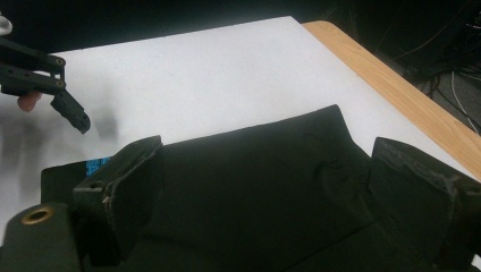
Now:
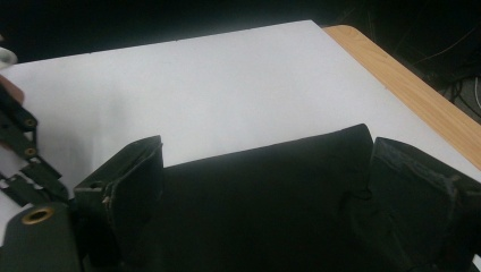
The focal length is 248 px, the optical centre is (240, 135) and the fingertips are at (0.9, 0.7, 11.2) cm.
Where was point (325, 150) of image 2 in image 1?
[301, 128]
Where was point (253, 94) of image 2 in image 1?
[236, 83]
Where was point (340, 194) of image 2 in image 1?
[316, 165]
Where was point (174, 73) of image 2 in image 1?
[162, 65]
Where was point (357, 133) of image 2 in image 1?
[330, 113]
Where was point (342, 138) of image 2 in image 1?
[316, 118]
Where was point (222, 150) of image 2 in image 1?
[210, 131]
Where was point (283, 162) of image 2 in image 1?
[264, 140]
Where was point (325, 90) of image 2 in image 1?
[302, 77]
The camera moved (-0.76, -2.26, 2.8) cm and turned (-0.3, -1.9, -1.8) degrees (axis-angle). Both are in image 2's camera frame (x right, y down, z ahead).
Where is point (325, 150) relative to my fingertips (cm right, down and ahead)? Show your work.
Match in image 1: (301, 128)
Lens distortion: small
Without the rotation = (301, 128) rotated by (0.3, 1.9, 1.8) degrees = (310, 129)
Disparity in y = 129 - 150 = -21 px
Pixels from centre = 129 - 135 = -6 px
Depth = (focal length * move down - pixels from centre * move ahead) / disparity = (248 * (-2.26) - (-6) * 2.8) / (-21) = (-560.48 - (-16.8)) / (-21) = -543.68 / (-21) = 25.9 cm
Right of the camera = (x - centre x) * depth / focal length = (325 - 240) * 25.9 / 248 = 8.9 cm
Down from the camera = (y - centre y) * depth / focal length = (150 - 135) * 25.9 / 248 = 1.6 cm
From the fingertips = (right, down, depth) - fingertips = (8.9, 1.6, 25.9) - (0.9, 0.7, 11.2) = (8.0, 0.9, 14.7) cm
If I closed now, would that point be between the fingertips? no
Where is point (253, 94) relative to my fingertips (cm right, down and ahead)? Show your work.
Match in image 1: (236, 83)
Lens distortion: small, but the shift is too small to rely on once the turn is undone
Depth ~ 31.6 cm
Right of the camera = (x - centre x) * depth / focal length = (253 - 240) * 31.6 / 248 = 1.7 cm
Down from the camera = (y - centre y) * depth / focal length = (94 - 135) * 31.6 / 248 = -5.2 cm
From the fingertips = (right, down, depth) - fingertips = (1.7, -5.2, 31.6) - (0.9, 0.7, 11.2) = (0.8, -5.9, 20.4) cm
If I closed now, would that point be between the fingertips? no
